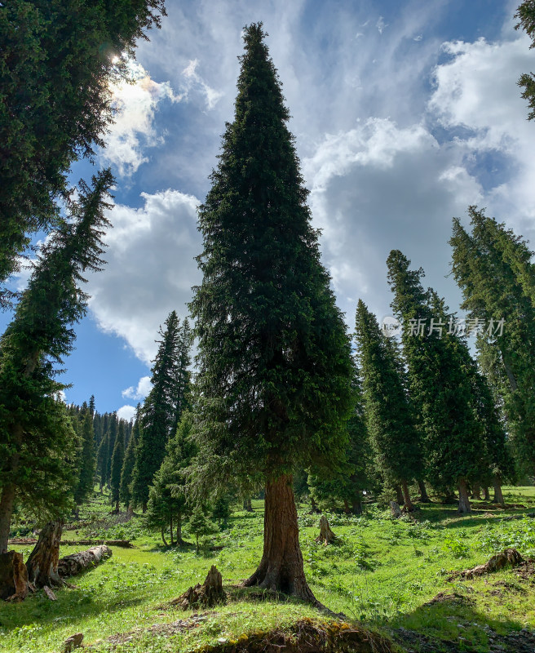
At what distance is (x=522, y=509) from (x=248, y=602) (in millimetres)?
24364

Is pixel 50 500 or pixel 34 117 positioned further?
pixel 50 500

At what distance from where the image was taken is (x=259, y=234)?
11.8 metres

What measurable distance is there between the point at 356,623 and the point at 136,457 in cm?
3295

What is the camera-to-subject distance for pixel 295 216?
1212cm

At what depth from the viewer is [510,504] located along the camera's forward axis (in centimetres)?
2666

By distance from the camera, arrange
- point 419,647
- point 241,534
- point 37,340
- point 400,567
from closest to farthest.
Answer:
1. point 419,647
2. point 400,567
3. point 37,340
4. point 241,534

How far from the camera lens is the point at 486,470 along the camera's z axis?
2419cm

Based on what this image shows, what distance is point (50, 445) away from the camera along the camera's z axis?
14.6m

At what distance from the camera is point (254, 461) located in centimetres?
905

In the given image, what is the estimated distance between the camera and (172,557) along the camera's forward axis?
19438 millimetres

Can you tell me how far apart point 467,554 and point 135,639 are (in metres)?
12.8

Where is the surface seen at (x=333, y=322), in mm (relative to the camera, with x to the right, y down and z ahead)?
(2140, -146, 10945)

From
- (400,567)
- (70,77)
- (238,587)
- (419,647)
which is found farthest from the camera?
(400,567)

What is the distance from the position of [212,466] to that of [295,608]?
12.8ft

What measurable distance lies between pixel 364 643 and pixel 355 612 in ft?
12.5

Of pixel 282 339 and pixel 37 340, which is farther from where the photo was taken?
pixel 37 340

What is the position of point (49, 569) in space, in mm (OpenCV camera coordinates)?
(-8339, 9275, 12836)

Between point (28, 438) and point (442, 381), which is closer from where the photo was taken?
point (28, 438)

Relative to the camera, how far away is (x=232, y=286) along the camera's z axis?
36.2 feet

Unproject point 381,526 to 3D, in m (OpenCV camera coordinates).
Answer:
(7.64, 13.40, 22.56)

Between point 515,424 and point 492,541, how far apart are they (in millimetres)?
15047

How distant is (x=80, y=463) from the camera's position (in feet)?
156
